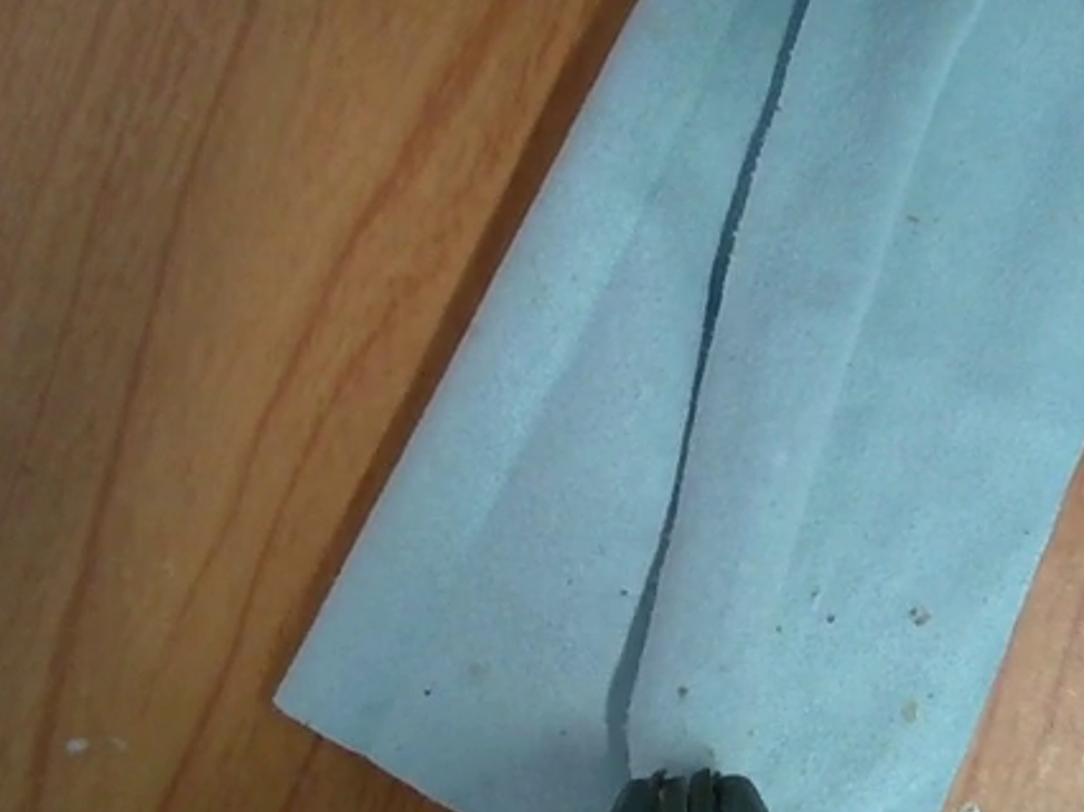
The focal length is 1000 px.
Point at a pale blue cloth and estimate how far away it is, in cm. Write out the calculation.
Location: (952, 212)
Edge pixels: (527, 221), (1059, 499)
Size in the image = sqrt((1059 - 527)^2 + (499 - 221)^2) = 600 px
Real size: about 7.2 cm
Depth = focal length * real size / size in the image = 1000 * 7.2 / 600 = 12.0 cm
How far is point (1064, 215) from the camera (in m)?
0.12
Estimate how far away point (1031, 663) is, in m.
0.12
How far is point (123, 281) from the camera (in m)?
0.12
